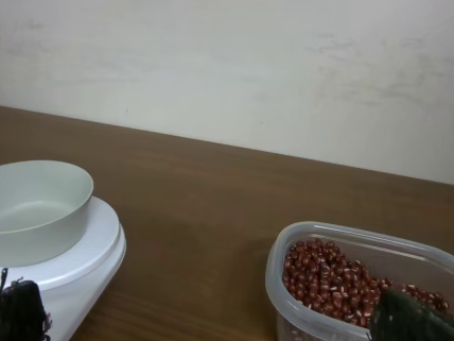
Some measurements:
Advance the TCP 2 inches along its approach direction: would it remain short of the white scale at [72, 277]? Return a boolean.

True

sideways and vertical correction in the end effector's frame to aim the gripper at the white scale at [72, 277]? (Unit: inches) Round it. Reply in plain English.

To line the gripper up with the white scale at [72, 277] in its own frame, it should move 5 inches to the left and 5 inches down.

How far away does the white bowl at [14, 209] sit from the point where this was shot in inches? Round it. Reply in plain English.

The white bowl at [14, 209] is at a depth of 14 inches.

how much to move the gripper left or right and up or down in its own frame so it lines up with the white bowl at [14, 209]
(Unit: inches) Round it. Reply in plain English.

To center the white bowl at [14, 209] on the tool axis, the gripper moves 8 inches to the left and 4 inches down.

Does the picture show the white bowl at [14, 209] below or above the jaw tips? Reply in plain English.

The white bowl at [14, 209] appears above the jaw tips in the picture.

